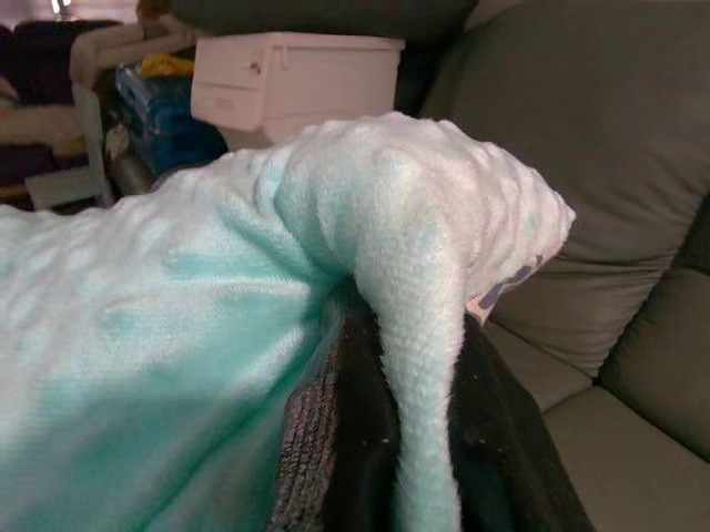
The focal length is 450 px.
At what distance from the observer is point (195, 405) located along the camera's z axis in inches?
3.67

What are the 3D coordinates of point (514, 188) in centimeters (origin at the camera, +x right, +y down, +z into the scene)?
(4.2, -1.9, 11.9)

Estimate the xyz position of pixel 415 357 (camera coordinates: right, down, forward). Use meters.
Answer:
(0.008, 0.014, 0.063)

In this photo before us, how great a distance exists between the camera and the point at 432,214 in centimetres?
7.1

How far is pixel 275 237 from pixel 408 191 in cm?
3.8

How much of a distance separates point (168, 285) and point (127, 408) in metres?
0.027

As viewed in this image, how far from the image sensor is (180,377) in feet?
0.310

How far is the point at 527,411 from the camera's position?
0.209ft

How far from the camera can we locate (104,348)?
3.69 inches

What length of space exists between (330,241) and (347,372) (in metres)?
0.036

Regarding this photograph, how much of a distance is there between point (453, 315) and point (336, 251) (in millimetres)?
34

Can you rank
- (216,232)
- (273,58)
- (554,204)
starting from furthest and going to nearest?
(273,58) > (554,204) > (216,232)

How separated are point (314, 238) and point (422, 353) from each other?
0.043 meters

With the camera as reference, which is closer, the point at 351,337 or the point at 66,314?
the point at 351,337

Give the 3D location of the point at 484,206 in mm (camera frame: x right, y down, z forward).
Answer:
(27, -11, 94)

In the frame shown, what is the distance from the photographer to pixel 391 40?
1.086 metres

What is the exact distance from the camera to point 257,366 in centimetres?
9.9

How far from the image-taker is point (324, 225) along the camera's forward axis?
92 millimetres

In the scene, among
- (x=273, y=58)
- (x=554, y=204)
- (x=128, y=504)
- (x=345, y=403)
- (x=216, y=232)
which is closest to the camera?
(x=345, y=403)

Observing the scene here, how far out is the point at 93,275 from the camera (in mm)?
112

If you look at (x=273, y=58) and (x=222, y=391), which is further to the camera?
(x=273, y=58)

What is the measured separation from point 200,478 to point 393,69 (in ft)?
3.751

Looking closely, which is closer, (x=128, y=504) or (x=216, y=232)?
(x=128, y=504)
